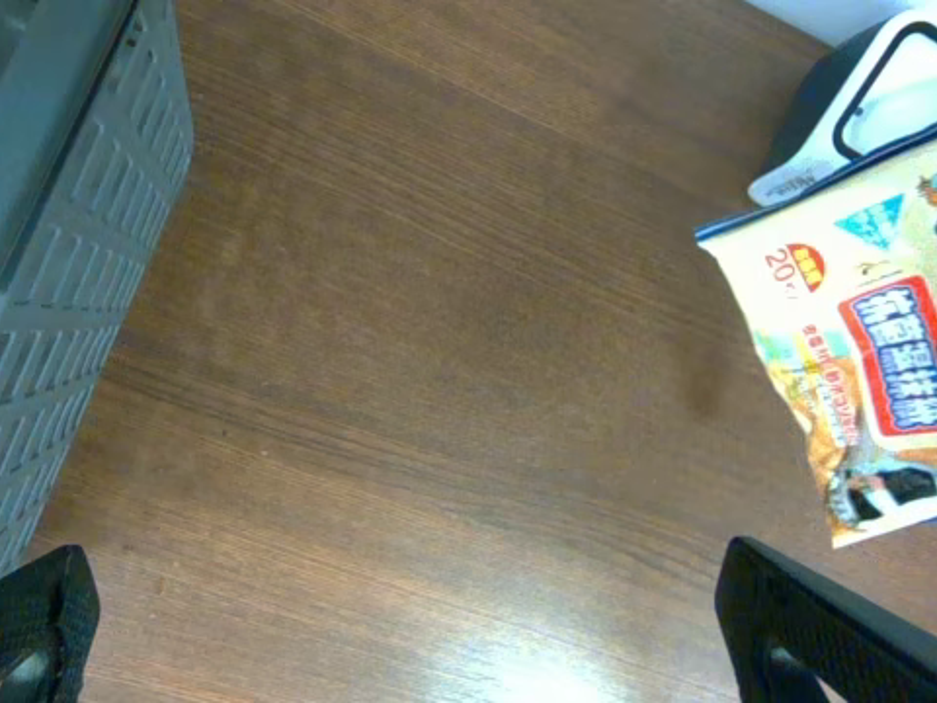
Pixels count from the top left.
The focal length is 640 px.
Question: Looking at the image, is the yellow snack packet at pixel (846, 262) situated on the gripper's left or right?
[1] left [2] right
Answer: [2]

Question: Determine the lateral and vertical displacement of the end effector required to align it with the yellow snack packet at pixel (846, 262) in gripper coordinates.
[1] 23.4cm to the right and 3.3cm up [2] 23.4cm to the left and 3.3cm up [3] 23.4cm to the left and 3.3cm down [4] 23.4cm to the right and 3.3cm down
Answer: [4]

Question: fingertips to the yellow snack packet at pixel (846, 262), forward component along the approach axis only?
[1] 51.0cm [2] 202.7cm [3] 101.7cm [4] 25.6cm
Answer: [4]

